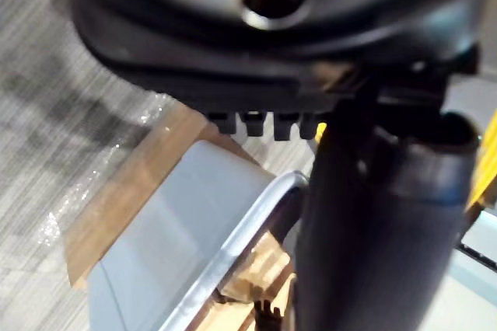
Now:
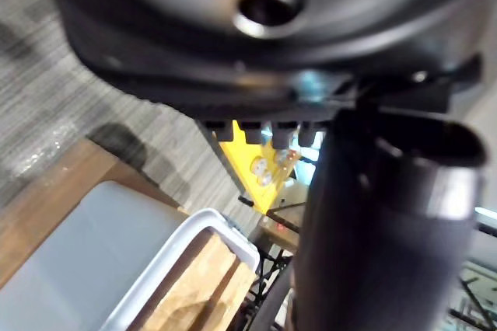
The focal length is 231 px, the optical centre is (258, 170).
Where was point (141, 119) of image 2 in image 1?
hidden
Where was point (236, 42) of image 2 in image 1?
moved
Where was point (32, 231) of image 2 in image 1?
[146, 180]
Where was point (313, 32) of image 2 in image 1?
moved
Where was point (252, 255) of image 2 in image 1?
hidden
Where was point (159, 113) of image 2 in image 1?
hidden
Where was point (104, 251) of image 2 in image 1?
[202, 202]
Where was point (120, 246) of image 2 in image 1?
[215, 199]
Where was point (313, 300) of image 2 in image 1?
on the gripper
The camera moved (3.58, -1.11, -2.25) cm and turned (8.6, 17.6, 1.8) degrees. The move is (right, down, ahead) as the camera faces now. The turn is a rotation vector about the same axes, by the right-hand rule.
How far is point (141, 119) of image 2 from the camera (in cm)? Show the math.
Match in image 1: hidden, so can't triangulate
Estimated depth ≈ 84.3 cm
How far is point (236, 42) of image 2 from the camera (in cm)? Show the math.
Match in image 1: it moved, so can't triangulate
Estimated depth ≈ 4.4 cm
